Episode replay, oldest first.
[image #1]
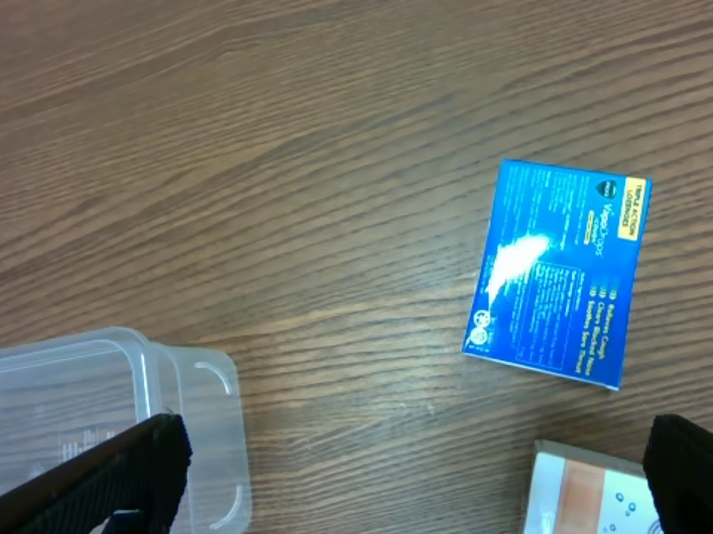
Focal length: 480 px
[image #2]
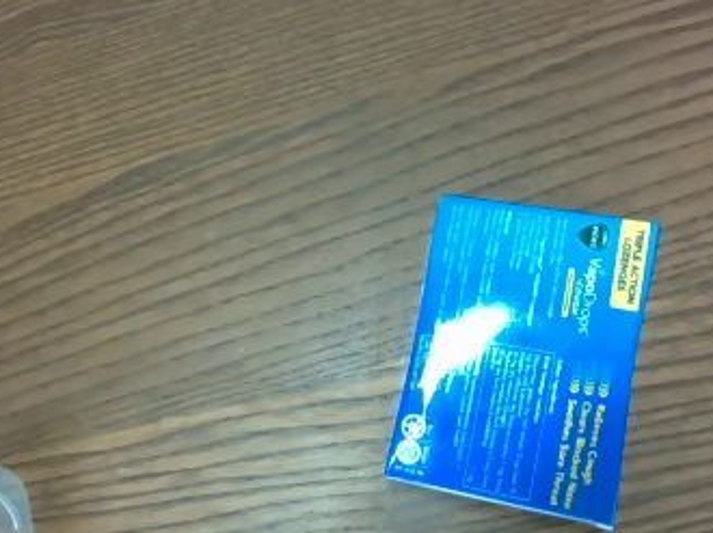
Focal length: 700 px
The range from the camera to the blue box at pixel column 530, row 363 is 0.259 m.
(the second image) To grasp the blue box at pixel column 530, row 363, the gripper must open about 0.081 m.
